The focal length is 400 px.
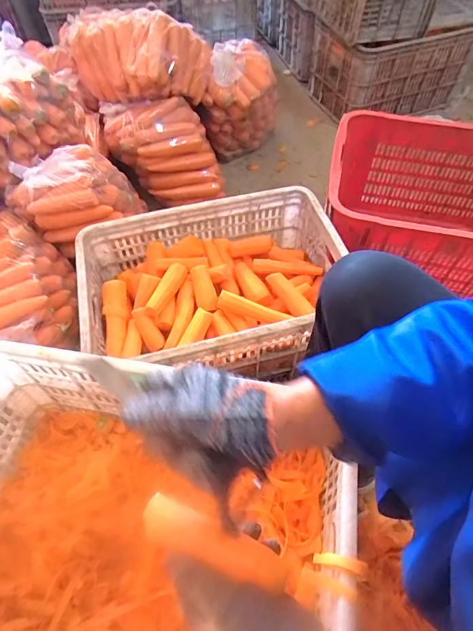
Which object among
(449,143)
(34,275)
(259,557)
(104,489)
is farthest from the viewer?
(449,143)

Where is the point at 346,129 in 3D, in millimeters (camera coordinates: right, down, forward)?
(299, -506, 1089)

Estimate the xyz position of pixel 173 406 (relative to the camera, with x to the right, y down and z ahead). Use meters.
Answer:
(-0.049, 0.072, 0.314)

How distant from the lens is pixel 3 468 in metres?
0.743

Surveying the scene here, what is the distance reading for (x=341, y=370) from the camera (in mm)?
333

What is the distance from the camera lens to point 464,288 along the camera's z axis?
0.957m

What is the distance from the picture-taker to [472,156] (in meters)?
1.103

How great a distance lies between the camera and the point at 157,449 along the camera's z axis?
319 millimetres

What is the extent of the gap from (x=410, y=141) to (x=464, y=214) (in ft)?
0.999

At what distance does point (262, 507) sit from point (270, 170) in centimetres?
123.0

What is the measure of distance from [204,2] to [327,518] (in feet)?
8.110

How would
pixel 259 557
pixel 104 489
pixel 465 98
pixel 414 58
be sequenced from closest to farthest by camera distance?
pixel 259 557
pixel 104 489
pixel 414 58
pixel 465 98

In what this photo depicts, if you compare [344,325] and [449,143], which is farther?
[449,143]

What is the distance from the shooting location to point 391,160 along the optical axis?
1.187m

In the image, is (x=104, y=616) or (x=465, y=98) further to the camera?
(x=465, y=98)

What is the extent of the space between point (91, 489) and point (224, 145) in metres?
1.209

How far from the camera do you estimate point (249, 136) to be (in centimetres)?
149.0

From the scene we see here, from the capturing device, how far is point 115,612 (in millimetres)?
662

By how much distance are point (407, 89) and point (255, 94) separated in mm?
778

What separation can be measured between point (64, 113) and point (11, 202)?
29.4cm

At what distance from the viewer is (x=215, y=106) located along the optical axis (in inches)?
53.77

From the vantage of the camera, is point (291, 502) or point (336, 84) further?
point (336, 84)

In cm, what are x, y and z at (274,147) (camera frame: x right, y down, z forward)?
(15.3, -66.9, 159.7)
